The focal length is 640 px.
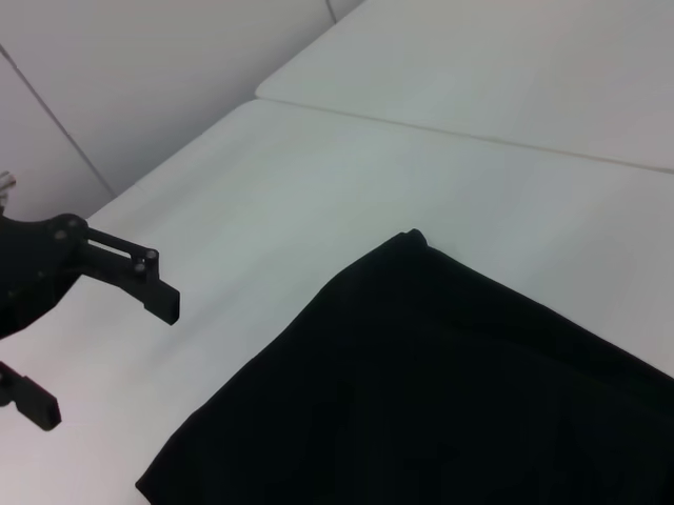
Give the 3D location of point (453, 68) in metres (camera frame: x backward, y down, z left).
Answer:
(-0.658, -0.191, -0.113)

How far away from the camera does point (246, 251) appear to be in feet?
1.853

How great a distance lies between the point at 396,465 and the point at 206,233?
0.343 m

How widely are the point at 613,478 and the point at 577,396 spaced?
0.155ft

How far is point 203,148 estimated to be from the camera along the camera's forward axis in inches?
30.32

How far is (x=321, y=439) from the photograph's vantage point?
375mm

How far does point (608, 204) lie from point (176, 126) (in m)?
0.583

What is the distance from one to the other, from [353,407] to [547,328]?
123mm

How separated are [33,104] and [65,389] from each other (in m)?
0.374

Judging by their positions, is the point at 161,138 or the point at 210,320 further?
the point at 161,138

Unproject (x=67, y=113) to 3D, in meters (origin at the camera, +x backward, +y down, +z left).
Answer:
(-0.757, -0.166, 0.323)

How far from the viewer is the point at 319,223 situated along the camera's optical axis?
0.550 m

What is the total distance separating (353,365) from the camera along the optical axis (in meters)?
0.408

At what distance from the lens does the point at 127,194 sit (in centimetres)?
76.1

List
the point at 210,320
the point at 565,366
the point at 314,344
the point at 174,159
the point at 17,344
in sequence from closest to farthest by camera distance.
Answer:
the point at 565,366
the point at 314,344
the point at 210,320
the point at 17,344
the point at 174,159

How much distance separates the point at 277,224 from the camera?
0.576 meters

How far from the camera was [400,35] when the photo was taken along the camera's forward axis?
77.5cm

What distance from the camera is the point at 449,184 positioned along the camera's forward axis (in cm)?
51.5

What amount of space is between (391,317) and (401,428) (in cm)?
8.6

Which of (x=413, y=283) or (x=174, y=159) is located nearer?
(x=413, y=283)

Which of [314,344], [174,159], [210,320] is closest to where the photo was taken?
[314,344]

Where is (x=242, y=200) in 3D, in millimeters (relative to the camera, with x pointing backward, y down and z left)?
(-637, -54, 100)

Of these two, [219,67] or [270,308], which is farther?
[219,67]
